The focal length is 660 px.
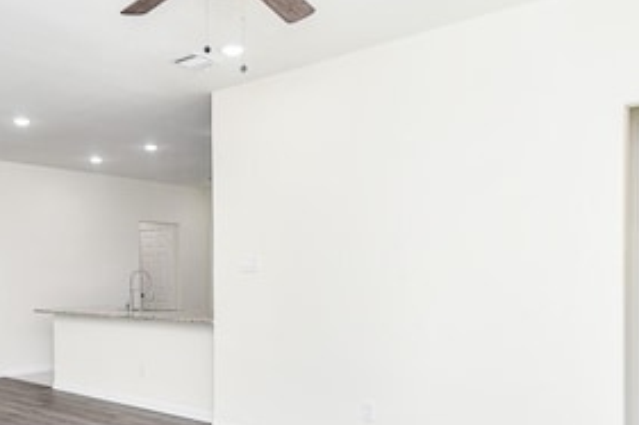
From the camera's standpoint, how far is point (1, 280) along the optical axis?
26.1 ft

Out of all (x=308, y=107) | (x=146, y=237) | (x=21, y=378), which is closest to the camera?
(x=308, y=107)

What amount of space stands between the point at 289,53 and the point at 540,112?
1646mm

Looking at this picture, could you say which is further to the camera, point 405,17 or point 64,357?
point 64,357

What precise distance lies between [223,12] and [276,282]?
2077mm

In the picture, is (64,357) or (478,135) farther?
(64,357)

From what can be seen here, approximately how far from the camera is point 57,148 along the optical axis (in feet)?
24.9

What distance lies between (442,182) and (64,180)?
6.36 m

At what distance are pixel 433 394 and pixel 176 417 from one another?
2679 mm

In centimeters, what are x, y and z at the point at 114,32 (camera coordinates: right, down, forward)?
(-130, -113, 406)

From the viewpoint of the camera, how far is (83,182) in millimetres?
9253

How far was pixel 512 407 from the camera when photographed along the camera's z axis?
13.3 ft

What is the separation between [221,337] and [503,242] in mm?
2359

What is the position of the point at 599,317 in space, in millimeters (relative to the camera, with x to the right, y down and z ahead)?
(1462, 582, 3871)

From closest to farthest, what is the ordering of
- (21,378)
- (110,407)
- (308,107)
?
(308,107) → (110,407) → (21,378)

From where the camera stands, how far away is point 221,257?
5.38m

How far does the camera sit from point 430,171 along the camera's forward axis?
14.5ft

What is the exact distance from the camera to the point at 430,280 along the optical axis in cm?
437

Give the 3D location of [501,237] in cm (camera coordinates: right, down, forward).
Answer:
(103, 16, 416)

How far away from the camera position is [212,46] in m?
4.41

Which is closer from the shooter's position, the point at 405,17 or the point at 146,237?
the point at 405,17

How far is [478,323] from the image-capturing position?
13.7 feet

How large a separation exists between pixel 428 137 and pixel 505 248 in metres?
0.86
